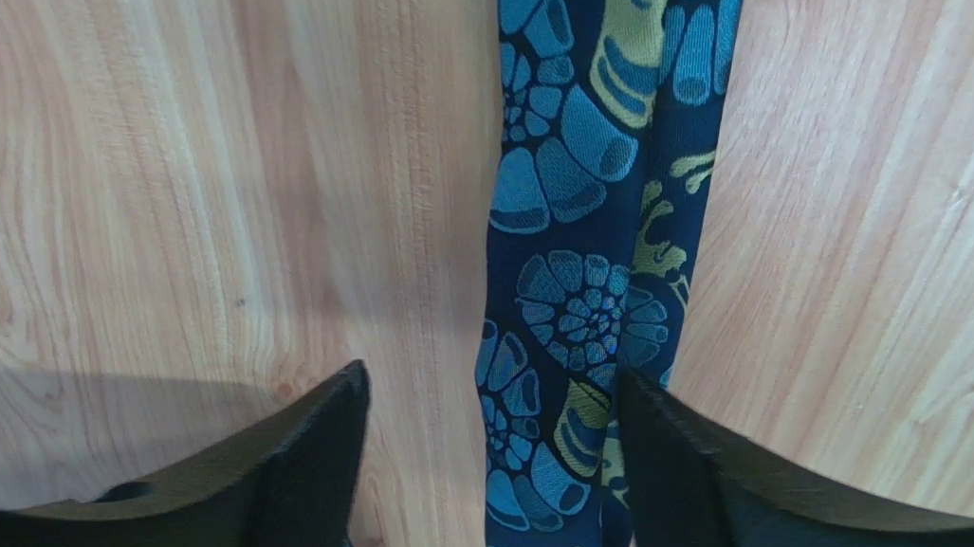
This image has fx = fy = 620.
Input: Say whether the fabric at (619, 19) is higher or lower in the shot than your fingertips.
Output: higher
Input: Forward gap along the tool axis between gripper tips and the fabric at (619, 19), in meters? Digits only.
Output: 0.02
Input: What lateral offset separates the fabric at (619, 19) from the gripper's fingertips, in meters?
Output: 0.02 to the right
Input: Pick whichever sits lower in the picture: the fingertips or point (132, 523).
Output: point (132, 523)
